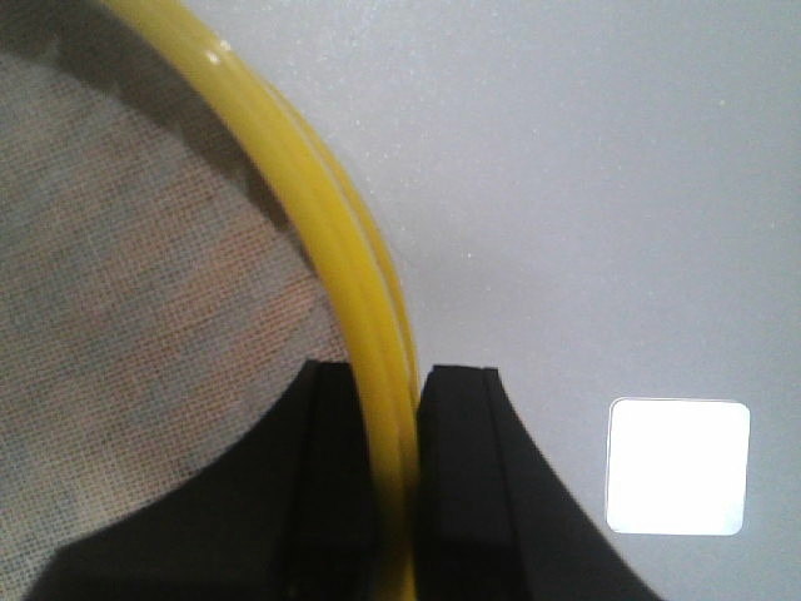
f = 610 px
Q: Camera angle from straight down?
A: 7°
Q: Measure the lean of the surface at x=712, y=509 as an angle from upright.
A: 88°
